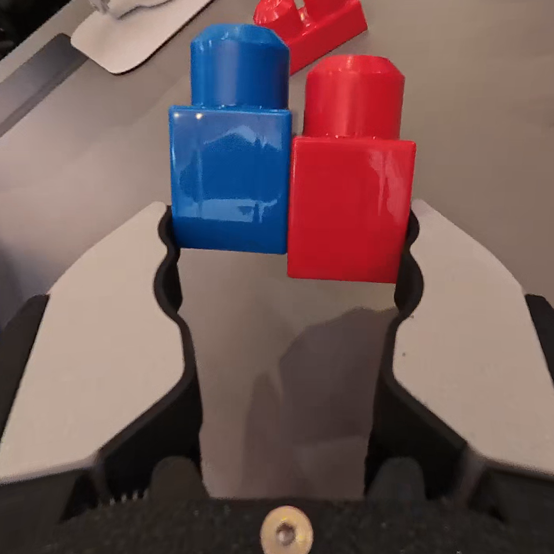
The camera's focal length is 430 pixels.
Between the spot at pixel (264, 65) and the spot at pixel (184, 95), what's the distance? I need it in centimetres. 22.9 cm
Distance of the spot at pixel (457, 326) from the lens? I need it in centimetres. 8.2 cm
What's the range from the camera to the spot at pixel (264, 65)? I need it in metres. 0.104 m
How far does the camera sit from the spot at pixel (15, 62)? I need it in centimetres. 49.7 cm
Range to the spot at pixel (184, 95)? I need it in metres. 0.308 m
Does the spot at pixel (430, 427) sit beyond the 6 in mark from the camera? nope
